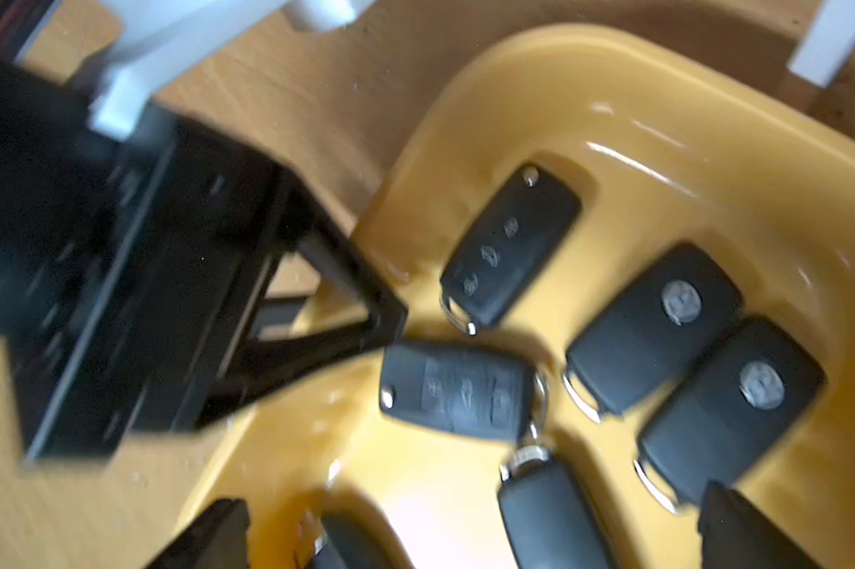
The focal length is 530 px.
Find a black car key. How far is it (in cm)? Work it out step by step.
Location: (512, 238)
Endpoints: (471, 225), (535, 275)
Span in the image = √((535 - 471)² + (275 - 225)²) = 81 px
True span ≈ 3.2 cm
Distance from the camera = focal length × true span / span in the image = 530 × 3.2 / 81 = 20.9 cm
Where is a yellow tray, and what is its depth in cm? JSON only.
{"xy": [685, 157], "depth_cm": 19.9}
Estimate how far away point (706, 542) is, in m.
0.08
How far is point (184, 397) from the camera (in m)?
0.11
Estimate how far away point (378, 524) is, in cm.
21.9
